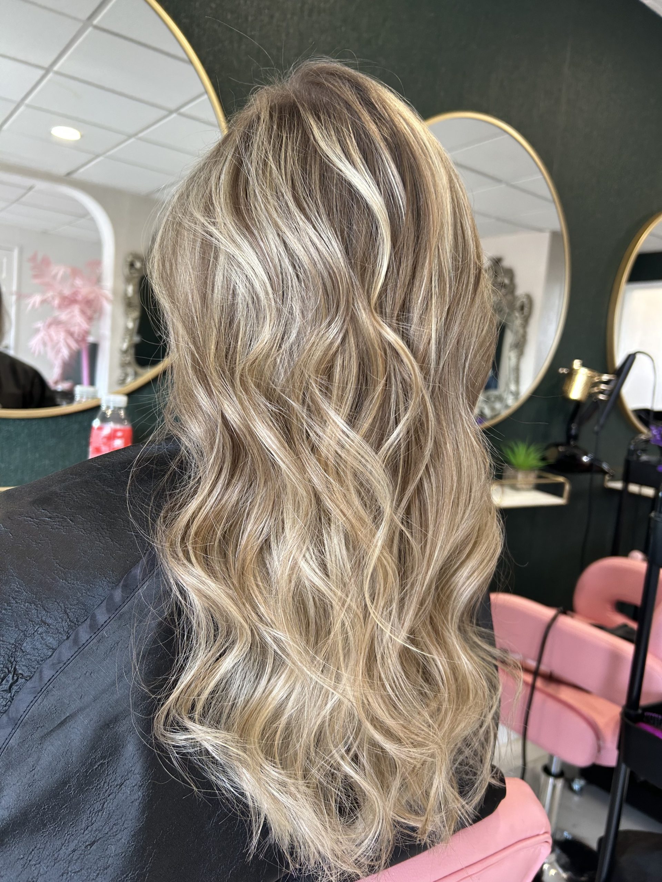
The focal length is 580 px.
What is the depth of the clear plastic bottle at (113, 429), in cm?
123.5
